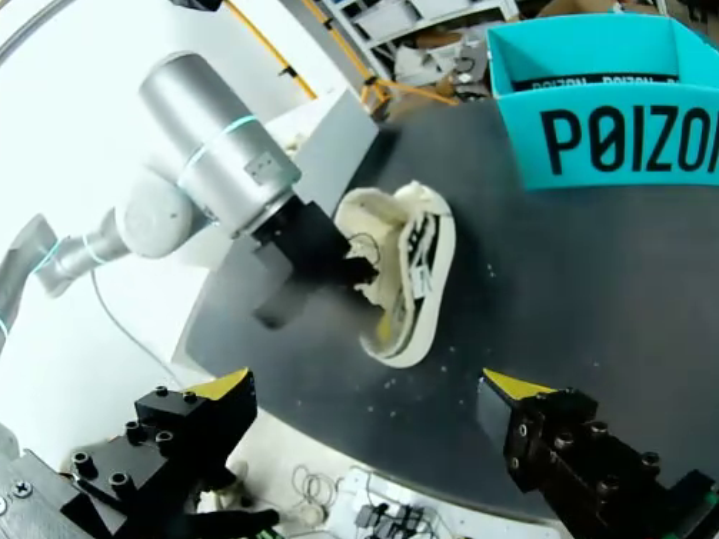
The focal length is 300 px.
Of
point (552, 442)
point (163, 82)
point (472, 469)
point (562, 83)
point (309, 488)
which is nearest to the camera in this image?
point (552, 442)

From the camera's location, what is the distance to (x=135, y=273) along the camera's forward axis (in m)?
1.26

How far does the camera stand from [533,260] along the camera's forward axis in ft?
1.04

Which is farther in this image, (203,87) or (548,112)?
(548,112)

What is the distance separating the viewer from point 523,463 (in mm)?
67

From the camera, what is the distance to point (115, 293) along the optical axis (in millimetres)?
1176

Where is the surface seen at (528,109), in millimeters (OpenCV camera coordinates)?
(185, -178, 262)

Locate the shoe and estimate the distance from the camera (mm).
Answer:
[410,276], 339 mm

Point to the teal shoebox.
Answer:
(625,139)

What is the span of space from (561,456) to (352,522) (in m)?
1.14

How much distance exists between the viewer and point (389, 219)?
371mm

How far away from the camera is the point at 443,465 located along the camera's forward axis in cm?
25.9

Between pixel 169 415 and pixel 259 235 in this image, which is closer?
pixel 169 415

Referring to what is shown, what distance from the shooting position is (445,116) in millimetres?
567

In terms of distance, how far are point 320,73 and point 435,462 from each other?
2.49 meters

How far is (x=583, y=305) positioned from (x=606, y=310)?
2.8cm

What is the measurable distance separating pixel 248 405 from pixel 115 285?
1623 millimetres

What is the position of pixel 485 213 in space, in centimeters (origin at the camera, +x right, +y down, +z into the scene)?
(17.5, -7.8, 39.2)

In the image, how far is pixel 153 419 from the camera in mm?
63
